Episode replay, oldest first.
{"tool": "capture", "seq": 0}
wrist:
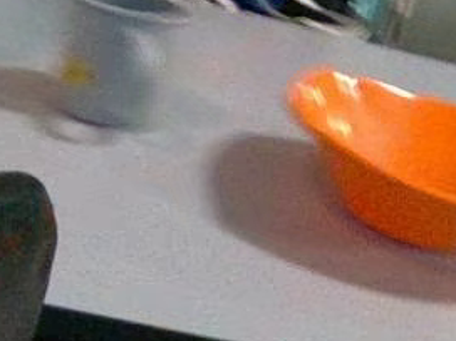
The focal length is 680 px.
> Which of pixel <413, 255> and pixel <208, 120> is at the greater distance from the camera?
pixel <208, 120>
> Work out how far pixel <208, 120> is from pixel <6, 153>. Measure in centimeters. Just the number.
16.5
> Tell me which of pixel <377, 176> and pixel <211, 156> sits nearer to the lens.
pixel <377, 176>
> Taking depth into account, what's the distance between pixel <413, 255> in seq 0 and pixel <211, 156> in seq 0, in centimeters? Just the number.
14.3
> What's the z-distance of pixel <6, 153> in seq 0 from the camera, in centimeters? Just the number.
38.4
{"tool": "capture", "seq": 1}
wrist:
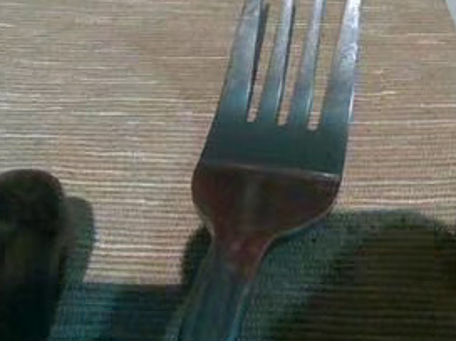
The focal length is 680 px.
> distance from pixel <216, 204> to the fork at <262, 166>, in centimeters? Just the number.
1.2
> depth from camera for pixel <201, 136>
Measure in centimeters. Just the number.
12.6
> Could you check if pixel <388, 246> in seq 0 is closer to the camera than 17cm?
No.
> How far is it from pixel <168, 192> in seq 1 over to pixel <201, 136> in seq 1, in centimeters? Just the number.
1.5
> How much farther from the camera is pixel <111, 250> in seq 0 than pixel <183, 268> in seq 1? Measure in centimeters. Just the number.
22.2
